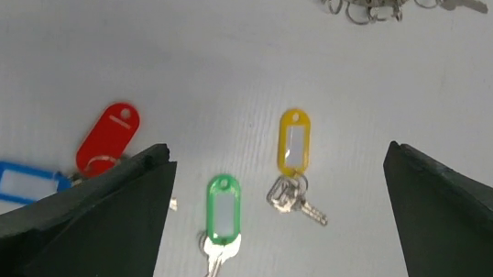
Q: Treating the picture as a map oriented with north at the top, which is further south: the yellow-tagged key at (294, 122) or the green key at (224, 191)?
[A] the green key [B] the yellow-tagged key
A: A
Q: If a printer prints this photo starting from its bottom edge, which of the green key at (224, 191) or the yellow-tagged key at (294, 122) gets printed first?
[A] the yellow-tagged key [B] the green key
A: B
